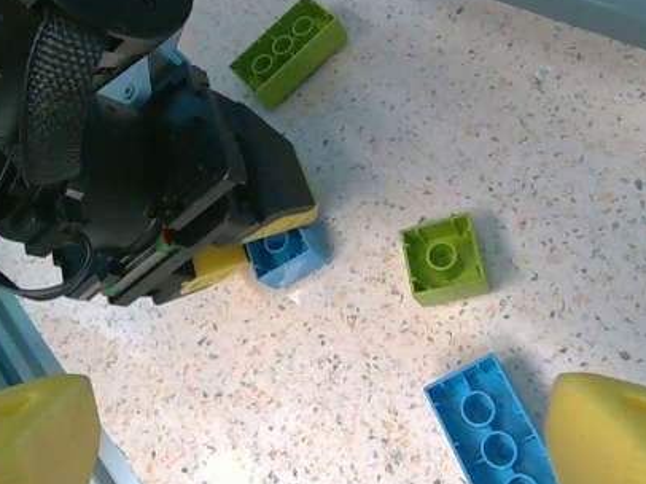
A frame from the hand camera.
If the arm drove the camera straight at either of the long blue brick located at (x=497, y=451) or the long green brick located at (x=288, y=50) at the same speed, which would leave more time to stop before impact?

The long green brick

From the camera's view, which side of the green square brick located at (x=444, y=260), left or right, is farther from the gripper?

Right

If this image were a map with north pointing up, which of the green square brick located at (x=444, y=260) or the long blue brick located at (x=497, y=451) would lie further north?

The green square brick

Moving your eyes downward from the top of the picture, which do you hit first: the long green brick located at (x=288, y=50) or the green square brick located at (x=444, y=260)?

The long green brick

Suppose both were swapped for identical balls at the same spots. Which ball would appear tinier, the long green brick located at (x=288, y=50) or the long blue brick located at (x=497, y=451)?

The long green brick

If a flashlight at the long green brick located at (x=288, y=50) were aimed straight at the long blue brick located at (x=497, y=451), which way across the photo would its beam point, left or right?

Right

